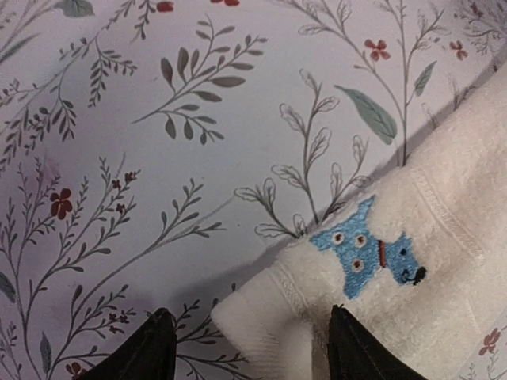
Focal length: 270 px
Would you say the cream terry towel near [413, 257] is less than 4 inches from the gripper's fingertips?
yep
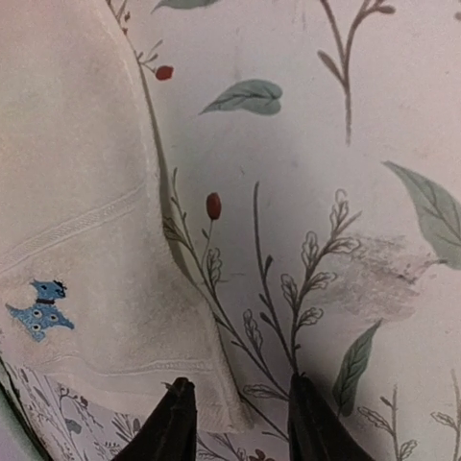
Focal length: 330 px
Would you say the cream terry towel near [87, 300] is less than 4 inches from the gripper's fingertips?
yep
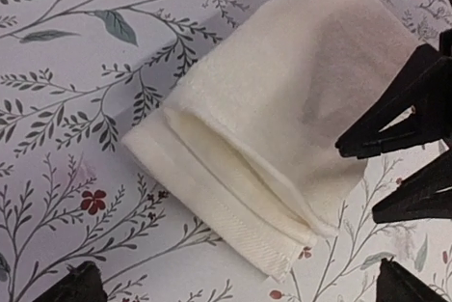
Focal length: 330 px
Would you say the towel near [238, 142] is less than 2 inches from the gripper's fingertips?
nope
